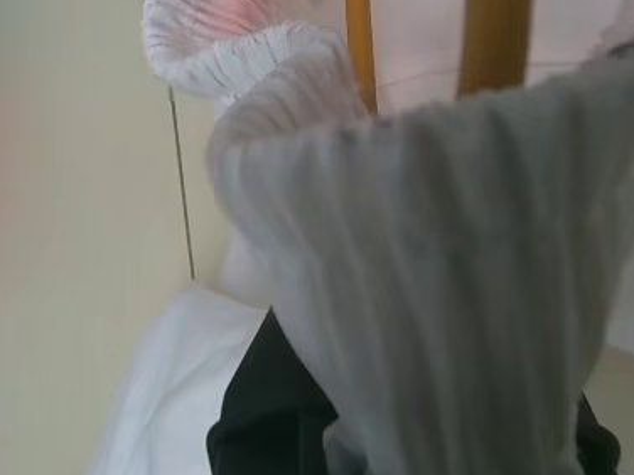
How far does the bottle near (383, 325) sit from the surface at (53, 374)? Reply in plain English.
I can't answer that: there isn't a bottle in the photo.
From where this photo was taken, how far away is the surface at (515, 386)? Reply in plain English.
Approximately 6.6 cm.
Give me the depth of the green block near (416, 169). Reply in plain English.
I don't see a green block.
